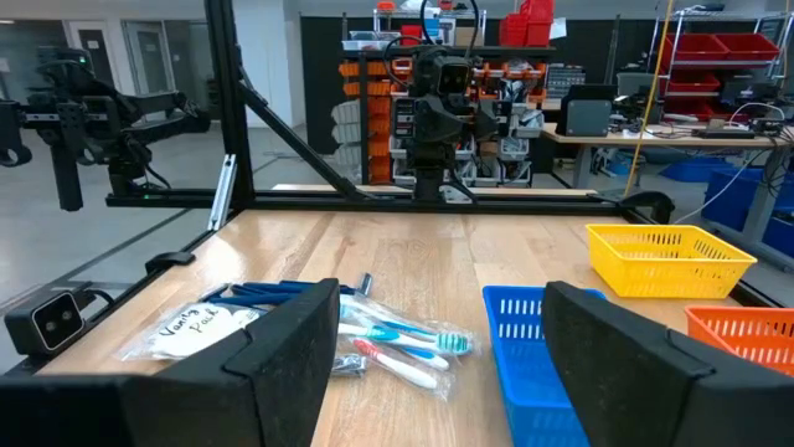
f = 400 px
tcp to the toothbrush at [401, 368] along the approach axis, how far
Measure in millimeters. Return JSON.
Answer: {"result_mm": 193}
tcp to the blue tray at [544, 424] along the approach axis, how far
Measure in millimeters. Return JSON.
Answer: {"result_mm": 101}
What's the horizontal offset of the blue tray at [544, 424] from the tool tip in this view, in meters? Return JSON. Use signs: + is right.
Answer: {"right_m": 0.083}
